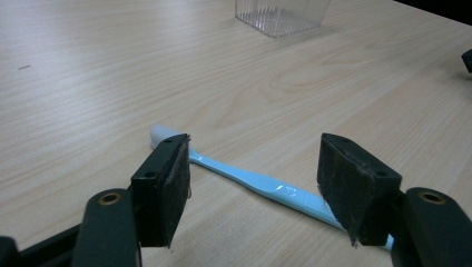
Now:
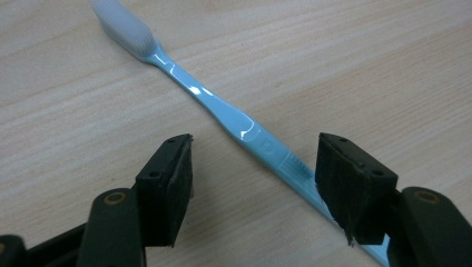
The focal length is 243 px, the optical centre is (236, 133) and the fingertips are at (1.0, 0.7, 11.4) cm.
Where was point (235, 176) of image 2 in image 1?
[273, 225]
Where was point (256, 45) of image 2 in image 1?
[256, 137]
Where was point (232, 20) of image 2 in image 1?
[234, 129]
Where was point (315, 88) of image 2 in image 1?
[311, 149]
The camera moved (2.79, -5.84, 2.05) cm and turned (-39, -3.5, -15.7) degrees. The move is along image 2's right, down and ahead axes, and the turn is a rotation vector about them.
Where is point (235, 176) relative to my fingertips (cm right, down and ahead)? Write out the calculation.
Same point in image 1: (273, 225)
Lens distortion: small
Corrected for the turn = (273, 225) rotated by (39, 3.5, 15.7) degrees = (285, 64)
Disparity in y = 64 - 176 = -112 px
Pixels from centre = 64 - 133 = -69 px
Depth = (focal length * move down - pixels from centre * move ahead) / disparity = (243 * (-5.84) - (-69) * 2.05) / (-112) = (-1419.12 - (-141.45)) / (-112) = -1277.67 / (-112) = 11.4 cm
Right of the camera = (x - centre x) * depth / focal length = (235 - 236) * 11.4 / 243 = 0.0 cm
Down from the camera = (y - centre y) * depth / focal length = (176 - 133) * 11.4 / 243 = 2.0 cm
Offset = (right, down, depth) - fingertips = (0.0, 2.0, 11.4) - (1.0, 0.7, 11.4) = (-1.0, 1.3, 0.0) cm
Between the fingers? maybe
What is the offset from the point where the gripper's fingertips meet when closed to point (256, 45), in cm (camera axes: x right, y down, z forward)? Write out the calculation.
Same point in image 1: (256, 137)
Lens distortion: small
Corrected for the turn = (256, 137) rotated by (39, 3.5, 15.7) degrees = (304, -45)
Disparity in y = -45 - 45 = -90 px
Pixels from centre = -45 - 133 = -178 px
Depth = (focal length * move down - pixels from centre * move ahead) / disparity = (243 * (-5.84) - (-178) * 2.05) / (-90) = (-1419.12 - (-364.9)) / (-90) = -1054.22 / (-90) = 11.7 cm
Right of the camera = (x - centre x) * depth / focal length = (256 - 236) * 11.7 / 243 = 1.0 cm
Down from the camera = (y - centre y) * depth / focal length = (45 - 133) * 11.7 / 243 = -4.2 cm
Offset = (right, down, depth) - fingertips = (1.0, -4.2, 11.7) - (1.0, 0.7, 11.4) = (0.0, -4.9, 0.3) cm
Between the fingers? no
